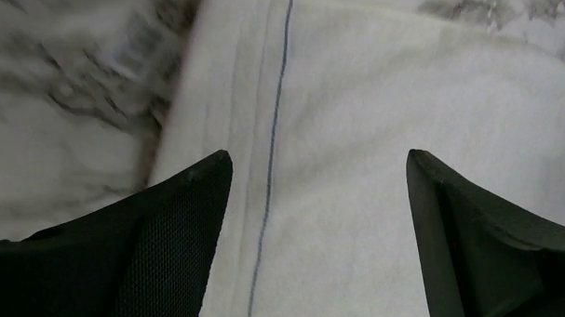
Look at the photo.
The remaining forward travel before the fingers are even with the cream-white terry cloth towel at (329, 84) is 10 centimetres.
